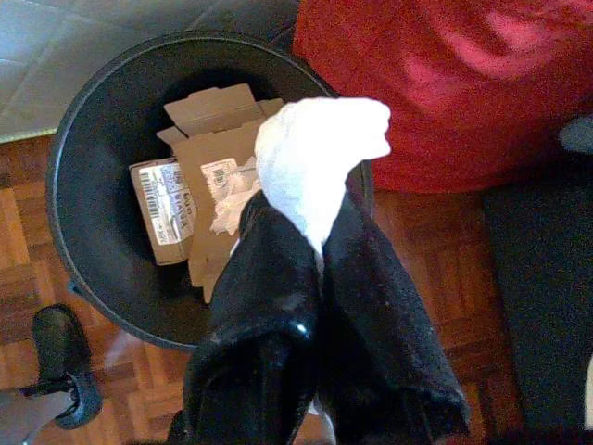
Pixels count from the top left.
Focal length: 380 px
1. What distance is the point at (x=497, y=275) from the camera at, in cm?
Close to 64.0 centimetres.
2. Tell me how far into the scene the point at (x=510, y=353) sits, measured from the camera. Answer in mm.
It's about 665 millimetres away.
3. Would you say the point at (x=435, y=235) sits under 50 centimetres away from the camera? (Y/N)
N
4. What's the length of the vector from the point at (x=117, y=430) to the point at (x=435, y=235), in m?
Roughly 0.634 metres in a straight line.
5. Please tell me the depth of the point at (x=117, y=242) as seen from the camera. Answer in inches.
Roughly 16.6 inches.
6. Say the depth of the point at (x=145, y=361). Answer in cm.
Its depth is about 61.3 centimetres.
